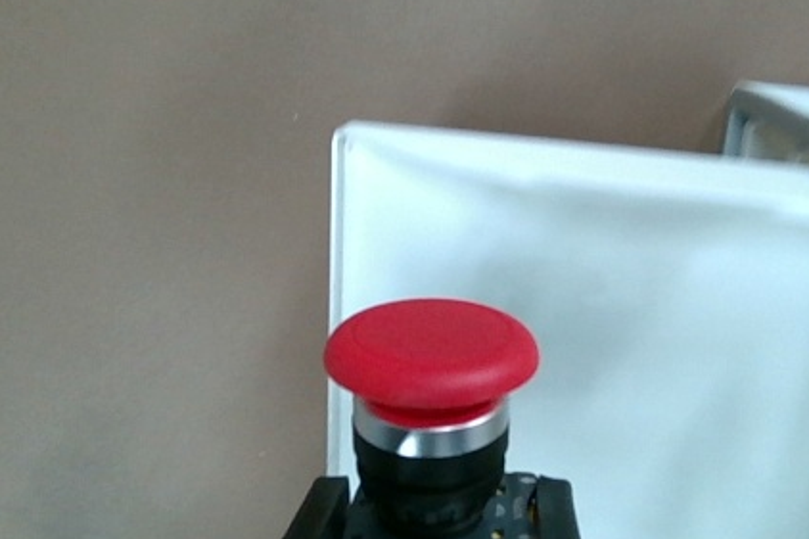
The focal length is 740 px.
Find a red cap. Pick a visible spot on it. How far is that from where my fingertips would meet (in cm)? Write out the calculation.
Where the fingertips would meet: at (444, 524), depth: about 16.4 cm
Red cap: at (426, 361), depth: about 13.5 cm
Forward = object depth - fingertip depth = 13.5 - 16.4 = -2.9 cm
Right of the fingertips: about -0.1 cm
Down from the fingertips: about -4.0 cm
Total distance = sqrt(forward^2 + right^2 + down^2) = sqrt((-2.9)^2 + (-0.1)^2 + (-4.0)^2) = 4.9 cm
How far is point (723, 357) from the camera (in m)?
0.29
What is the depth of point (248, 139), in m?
0.39
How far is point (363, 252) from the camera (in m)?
0.26
